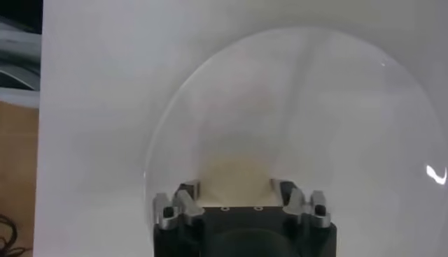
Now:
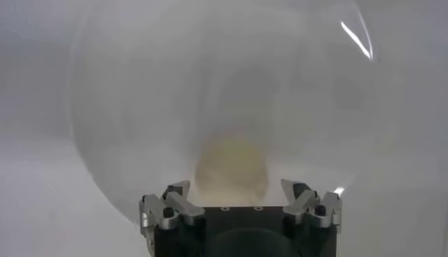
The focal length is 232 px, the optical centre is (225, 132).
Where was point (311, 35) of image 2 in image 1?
[373, 119]
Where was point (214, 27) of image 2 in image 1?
[278, 117]
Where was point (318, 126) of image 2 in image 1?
[381, 208]
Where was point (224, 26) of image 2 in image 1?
[287, 116]
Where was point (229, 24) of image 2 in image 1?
[292, 113]
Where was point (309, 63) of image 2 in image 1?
[371, 146]
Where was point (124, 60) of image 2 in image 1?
[194, 153]
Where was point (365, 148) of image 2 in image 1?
[434, 230]
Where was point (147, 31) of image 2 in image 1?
[216, 126]
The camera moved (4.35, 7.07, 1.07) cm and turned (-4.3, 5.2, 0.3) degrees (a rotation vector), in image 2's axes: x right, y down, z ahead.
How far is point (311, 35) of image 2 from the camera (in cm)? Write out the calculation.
Match in image 1: (373, 119)
Lens distortion: small
With the camera's turn undone = (373, 119) rotated by (4.3, -5.2, -0.3) degrees = (346, 102)
Disparity in y = 102 − 35 = 67 px
Pixels from centre = 102 − 132 = -30 px
Depth = (focal length × move down − pixels from centre × move ahead) ÷ disparity = (232 × 7.07 − (-30) × 1.07) ÷ 67 = (1640.24 − (-32.1)) ÷ 67 = 1672.34 ÷ 67 = 25.0 cm
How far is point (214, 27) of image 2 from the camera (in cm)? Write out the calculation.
Match in image 1: (278, 117)
Lens distortion: small
With the camera's turn undone = (278, 117) rotated by (4.3, -5.2, -0.3) degrees = (256, 100)
Disparity in y = 100 − 27 = 73 px
Pixels from centre = 100 − 132 = -32 px
Depth = (focal length × move down − pixels from centre × move ahead) ÷ disparity = (232 × 7.07 − (-32) × 1.07) ÷ 73 = (1640.24 − (-34.24)) ÷ 73 = 1674.48 ÷ 73 = 22.9 cm
